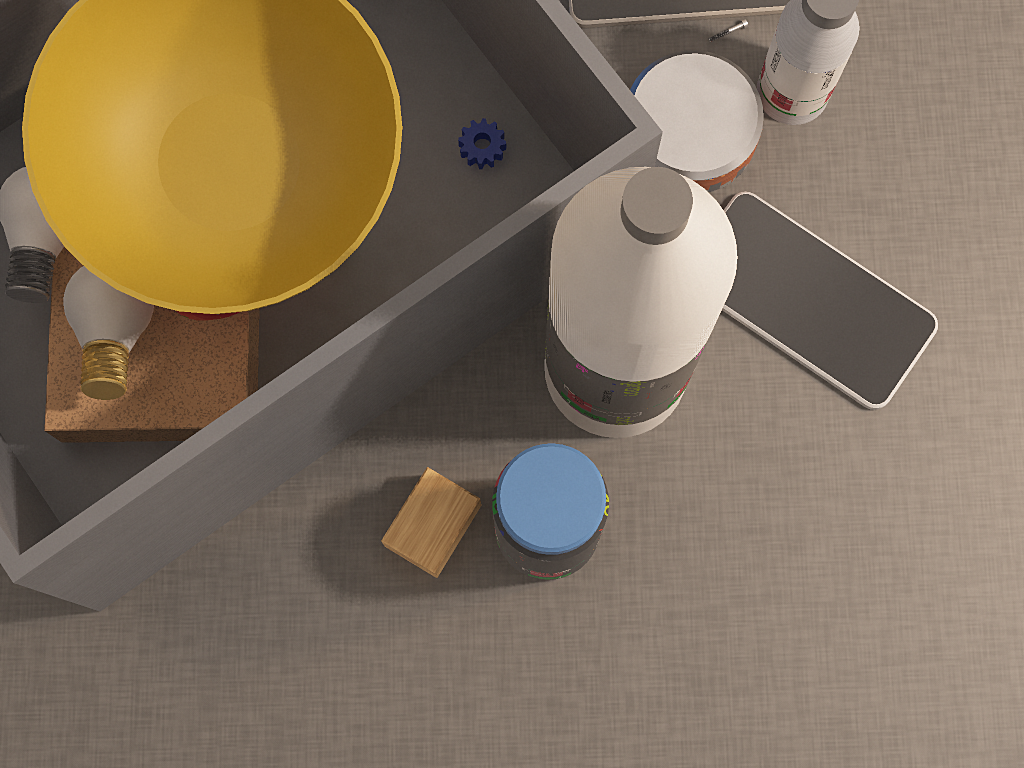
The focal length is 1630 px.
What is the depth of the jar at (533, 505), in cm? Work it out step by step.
Actual size ≈ 6.0 cm
Opposite edges: (493, 492), (602, 529)
Apparent size = √((602 - 493)² + (529 - 492)²) = 115 px
Distance from the camera = focal length × actual size / apparent size = 1630 × 6.0 / 115 = 85.0 cm
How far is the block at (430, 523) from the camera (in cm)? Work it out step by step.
Actual size ≈ 5.2 cm
Opposite edges: (408, 560), (455, 484)
Apparent size = √((455 - 408)² + (560 - 484)²) = 89 px
Distance from the camera = focal length × actual size / apparent size = 1630 × 5.2 / 89 = 95.2 cm
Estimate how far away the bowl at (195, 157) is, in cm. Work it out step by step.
Actual size ≈ 18.9 cm
Opposite edges: (24, 157), (399, 157)
Apparent size = 399 - 24 = 375 px
Distance from the camera = focal length × actual size / apparent size = 1630 × 18.9 / 375 = 82.2 cm
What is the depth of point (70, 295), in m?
0.921
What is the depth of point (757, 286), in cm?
100.1
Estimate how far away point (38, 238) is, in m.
0.941
